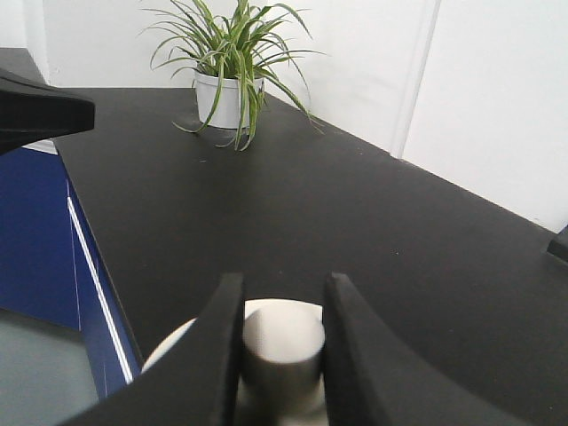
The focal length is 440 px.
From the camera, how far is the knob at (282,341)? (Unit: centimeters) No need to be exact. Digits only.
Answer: 11
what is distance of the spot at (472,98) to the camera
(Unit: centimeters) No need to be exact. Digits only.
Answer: 92
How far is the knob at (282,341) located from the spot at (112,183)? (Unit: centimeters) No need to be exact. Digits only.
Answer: 74
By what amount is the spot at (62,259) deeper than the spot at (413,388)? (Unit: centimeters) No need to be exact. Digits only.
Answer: 116
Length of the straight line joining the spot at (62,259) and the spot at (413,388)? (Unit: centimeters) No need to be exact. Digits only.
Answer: 133
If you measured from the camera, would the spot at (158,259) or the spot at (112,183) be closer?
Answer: spot at (158,259)
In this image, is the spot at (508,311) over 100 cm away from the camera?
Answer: no
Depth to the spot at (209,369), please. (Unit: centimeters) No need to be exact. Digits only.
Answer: 8
